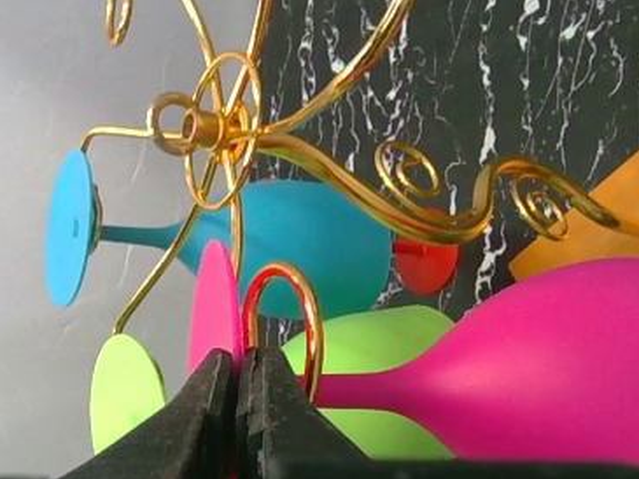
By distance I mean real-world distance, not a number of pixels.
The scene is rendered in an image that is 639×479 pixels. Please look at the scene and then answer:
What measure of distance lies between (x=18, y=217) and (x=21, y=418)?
0.724 feet

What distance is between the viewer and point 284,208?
0.354 m

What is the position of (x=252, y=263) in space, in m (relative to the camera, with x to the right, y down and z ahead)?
(-0.033, 0.012, 0.343)

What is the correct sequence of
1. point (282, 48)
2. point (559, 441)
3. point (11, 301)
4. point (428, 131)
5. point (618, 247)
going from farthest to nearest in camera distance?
point (282, 48) > point (11, 301) > point (428, 131) > point (618, 247) > point (559, 441)

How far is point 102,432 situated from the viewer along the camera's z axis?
11.03 inches

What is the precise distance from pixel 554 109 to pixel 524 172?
18.8cm

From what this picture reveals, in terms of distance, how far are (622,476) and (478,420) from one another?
135 mm

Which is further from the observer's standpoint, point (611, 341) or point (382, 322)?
point (382, 322)

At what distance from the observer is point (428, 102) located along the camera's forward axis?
0.625 meters

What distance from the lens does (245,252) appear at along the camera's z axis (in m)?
0.343

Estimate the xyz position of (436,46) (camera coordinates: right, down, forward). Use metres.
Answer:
(0.103, -0.170, 0.626)

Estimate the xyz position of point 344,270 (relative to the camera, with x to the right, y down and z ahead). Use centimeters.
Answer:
(1.2, 1.6, 36.0)

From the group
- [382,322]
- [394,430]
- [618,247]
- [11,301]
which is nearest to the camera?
[394,430]

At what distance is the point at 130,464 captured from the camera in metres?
0.079

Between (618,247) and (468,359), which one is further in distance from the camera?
(618,247)

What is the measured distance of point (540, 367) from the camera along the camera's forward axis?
0.532 ft

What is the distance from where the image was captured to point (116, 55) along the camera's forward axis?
2.671ft

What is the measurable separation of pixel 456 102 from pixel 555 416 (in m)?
0.467

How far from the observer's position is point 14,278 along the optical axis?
2.392ft

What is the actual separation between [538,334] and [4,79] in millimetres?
721

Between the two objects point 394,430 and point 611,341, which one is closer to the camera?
point 611,341

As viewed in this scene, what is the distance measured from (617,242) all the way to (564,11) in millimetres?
186

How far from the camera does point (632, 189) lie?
0.436 m
